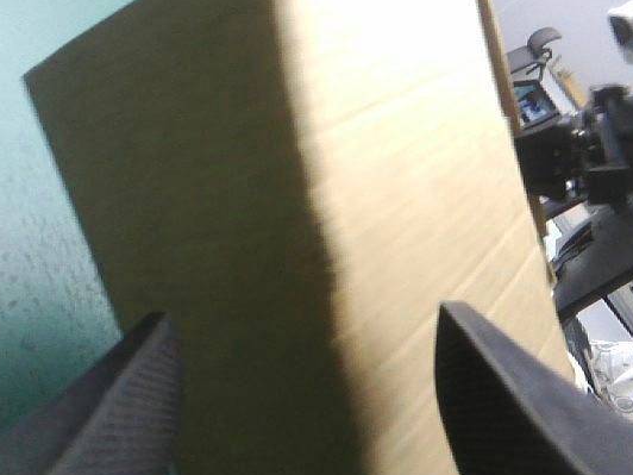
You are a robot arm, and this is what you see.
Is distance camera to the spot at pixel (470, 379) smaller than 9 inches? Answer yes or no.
yes
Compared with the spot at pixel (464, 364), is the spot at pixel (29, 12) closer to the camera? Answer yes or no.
no
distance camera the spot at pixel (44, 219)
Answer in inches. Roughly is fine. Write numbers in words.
fifteen inches
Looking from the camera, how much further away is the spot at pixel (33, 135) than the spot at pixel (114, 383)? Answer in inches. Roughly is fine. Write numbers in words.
thirteen inches
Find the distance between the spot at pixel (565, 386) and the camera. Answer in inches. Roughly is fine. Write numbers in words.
three inches
